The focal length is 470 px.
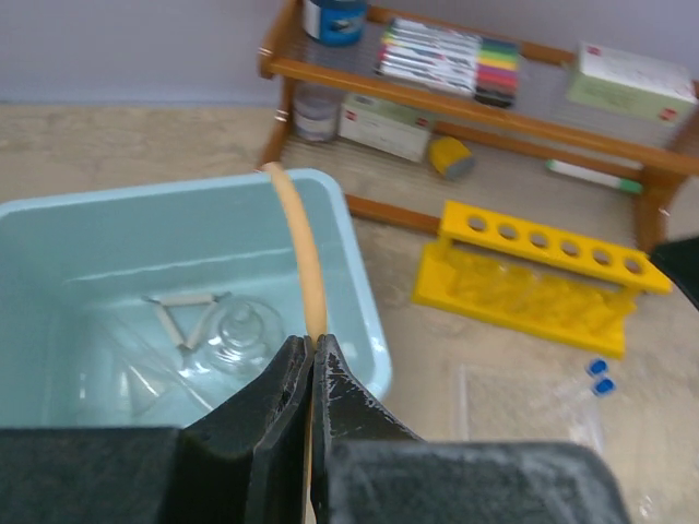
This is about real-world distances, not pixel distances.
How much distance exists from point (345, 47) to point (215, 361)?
0.349 meters

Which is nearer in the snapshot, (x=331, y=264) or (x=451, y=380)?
(x=331, y=264)

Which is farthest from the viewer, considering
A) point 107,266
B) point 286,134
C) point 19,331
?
point 286,134

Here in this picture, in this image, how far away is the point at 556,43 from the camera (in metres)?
0.608

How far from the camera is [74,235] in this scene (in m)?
0.396

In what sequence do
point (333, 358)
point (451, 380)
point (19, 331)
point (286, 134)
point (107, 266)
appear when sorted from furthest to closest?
point (286, 134) > point (451, 380) > point (107, 266) > point (19, 331) > point (333, 358)

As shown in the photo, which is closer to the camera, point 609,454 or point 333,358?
point 333,358

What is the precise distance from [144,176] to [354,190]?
0.852ft

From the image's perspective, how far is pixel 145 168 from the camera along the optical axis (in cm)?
57.9

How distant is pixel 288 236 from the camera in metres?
0.470

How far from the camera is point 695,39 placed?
631 millimetres

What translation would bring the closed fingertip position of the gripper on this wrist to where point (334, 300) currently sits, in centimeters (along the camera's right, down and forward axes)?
(-0.3, 0.9, 27.2)

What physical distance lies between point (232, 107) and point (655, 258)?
0.545 m

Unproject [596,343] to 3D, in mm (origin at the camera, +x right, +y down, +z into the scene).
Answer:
(264, 87, 505)

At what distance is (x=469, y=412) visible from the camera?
18.27 inches

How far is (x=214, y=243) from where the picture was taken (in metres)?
0.453

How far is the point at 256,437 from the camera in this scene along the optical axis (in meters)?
0.072

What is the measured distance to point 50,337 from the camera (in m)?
0.411

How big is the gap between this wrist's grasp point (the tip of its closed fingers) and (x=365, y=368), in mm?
205

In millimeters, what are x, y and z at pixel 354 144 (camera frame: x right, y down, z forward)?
(6, -155, 626)

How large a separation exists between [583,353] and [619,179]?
0.247 m

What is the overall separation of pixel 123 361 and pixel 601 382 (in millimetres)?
436

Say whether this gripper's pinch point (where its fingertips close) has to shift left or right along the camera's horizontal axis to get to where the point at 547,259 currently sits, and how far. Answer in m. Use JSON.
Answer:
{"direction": "right", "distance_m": 0.204}

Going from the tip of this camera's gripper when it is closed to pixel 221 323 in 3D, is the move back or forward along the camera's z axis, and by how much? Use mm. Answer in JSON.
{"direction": "forward", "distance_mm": 268}

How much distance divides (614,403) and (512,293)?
0.153 metres

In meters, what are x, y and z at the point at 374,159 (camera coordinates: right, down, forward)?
(0.031, -0.132, 0.613)
